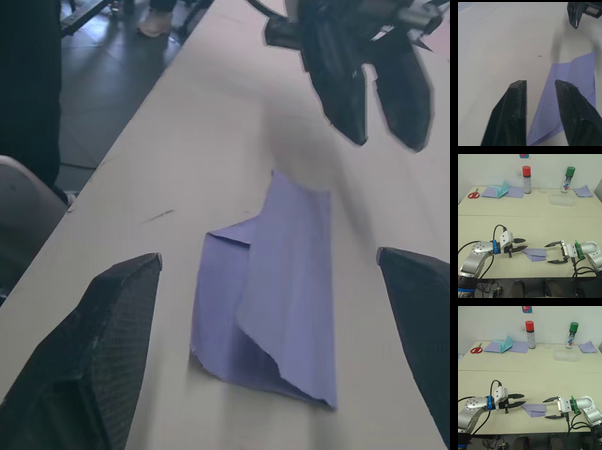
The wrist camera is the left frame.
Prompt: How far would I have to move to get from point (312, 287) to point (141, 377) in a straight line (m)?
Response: 0.12 m

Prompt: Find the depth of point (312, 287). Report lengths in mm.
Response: 187 mm

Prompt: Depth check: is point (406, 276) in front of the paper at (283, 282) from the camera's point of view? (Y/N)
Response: Y

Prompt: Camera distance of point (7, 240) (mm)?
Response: 315 mm

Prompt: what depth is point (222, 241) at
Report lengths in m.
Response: 0.19 m

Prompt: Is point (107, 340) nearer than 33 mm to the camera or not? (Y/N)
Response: N

